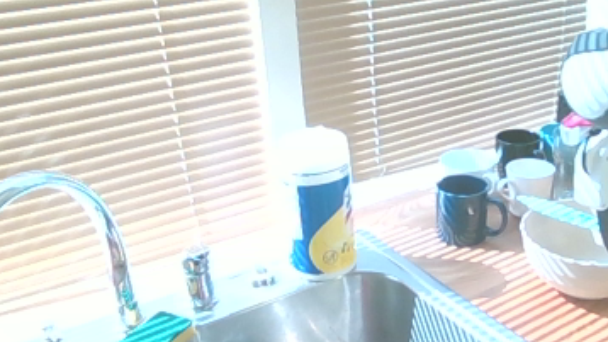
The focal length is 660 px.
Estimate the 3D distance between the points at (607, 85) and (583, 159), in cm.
14.8
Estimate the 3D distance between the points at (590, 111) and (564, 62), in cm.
5.5
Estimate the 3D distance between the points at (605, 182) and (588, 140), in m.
0.055
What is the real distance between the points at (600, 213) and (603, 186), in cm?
7.3
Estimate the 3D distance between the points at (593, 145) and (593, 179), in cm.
3.7
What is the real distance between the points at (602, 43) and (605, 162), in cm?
18.0
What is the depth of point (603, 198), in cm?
74.4
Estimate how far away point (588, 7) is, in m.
0.711
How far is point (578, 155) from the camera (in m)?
0.740
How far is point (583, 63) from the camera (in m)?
0.611
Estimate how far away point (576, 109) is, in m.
0.636
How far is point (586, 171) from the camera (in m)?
0.735
